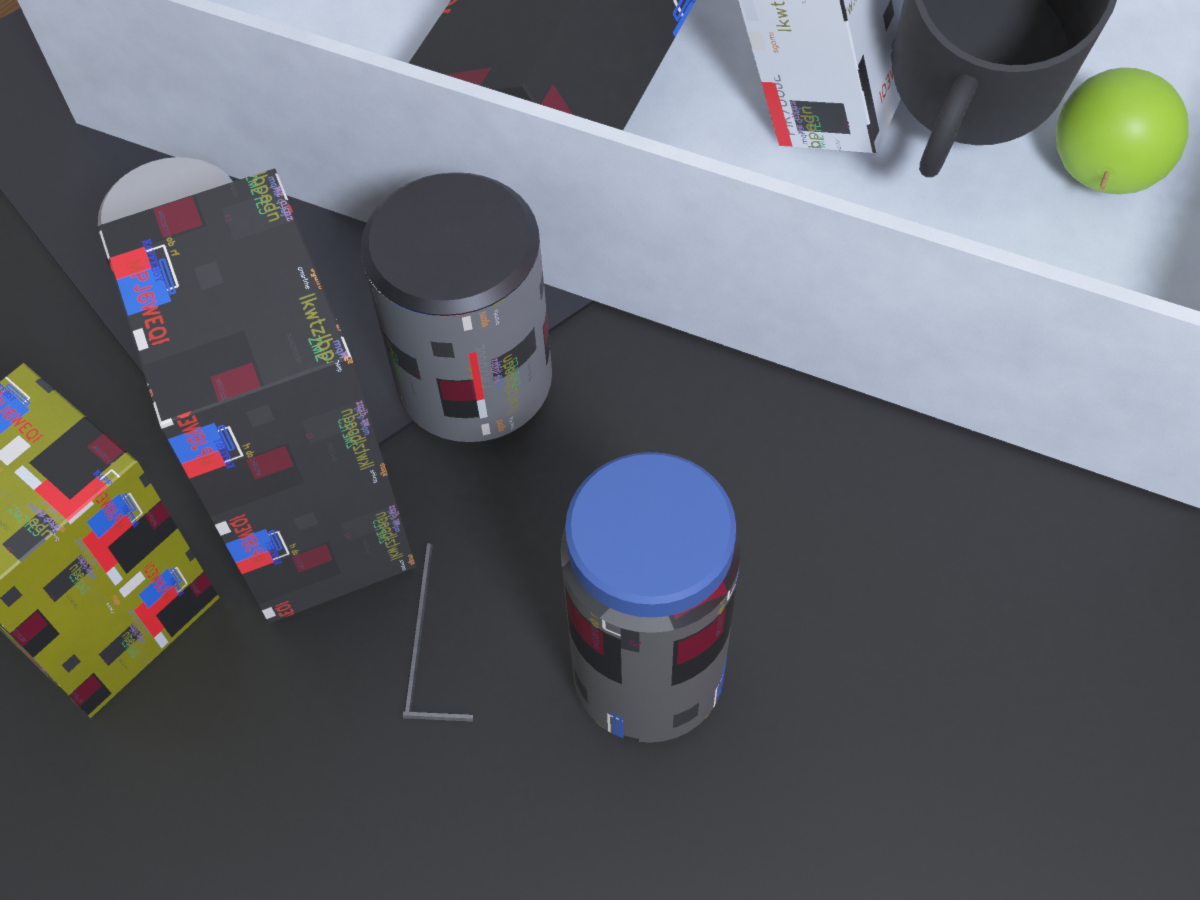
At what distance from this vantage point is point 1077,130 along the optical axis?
0.71 metres

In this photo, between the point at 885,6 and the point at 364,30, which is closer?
the point at 885,6

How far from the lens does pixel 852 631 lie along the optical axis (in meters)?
0.63

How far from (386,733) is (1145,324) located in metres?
0.35

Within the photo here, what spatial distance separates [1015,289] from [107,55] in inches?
17.62

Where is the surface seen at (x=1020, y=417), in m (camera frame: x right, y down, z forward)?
(0.188, -0.015, 0.653)

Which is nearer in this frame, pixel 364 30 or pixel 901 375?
pixel 901 375

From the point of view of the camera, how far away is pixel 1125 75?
70.1 centimetres

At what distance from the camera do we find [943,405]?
2.198 feet

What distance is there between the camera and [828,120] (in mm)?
730

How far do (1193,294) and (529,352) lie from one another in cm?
32.7

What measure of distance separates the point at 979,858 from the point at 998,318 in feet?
0.72

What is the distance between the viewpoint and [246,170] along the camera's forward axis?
0.75 meters

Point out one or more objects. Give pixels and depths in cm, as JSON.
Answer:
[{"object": "jar", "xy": [649, 593], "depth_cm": 48.8}, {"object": "can", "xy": [460, 304], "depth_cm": 58.6}]

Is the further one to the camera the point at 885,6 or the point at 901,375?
the point at 885,6

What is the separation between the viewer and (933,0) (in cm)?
72.7

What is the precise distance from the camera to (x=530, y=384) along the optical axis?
2.157 ft

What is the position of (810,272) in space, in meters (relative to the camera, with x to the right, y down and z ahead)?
(0.091, -0.076, 0.630)
